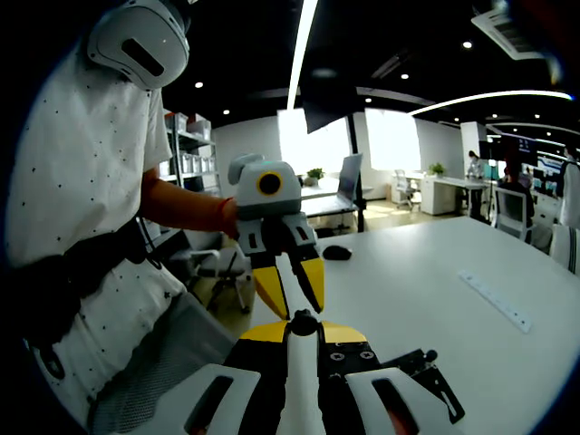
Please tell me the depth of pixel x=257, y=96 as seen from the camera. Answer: Somewhere near 3072 millimetres.
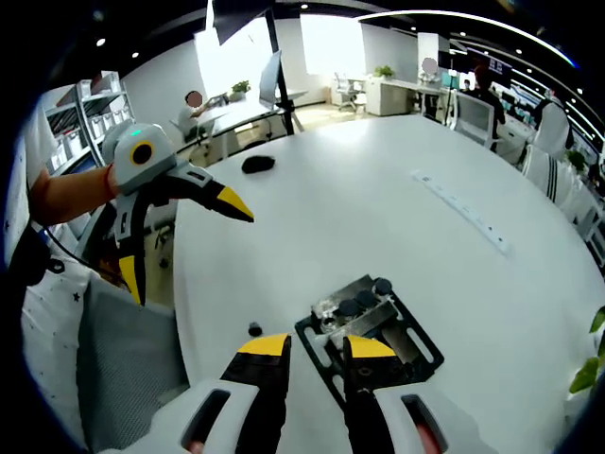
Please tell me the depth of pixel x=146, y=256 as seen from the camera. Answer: Somewhere near 1384 millimetres.
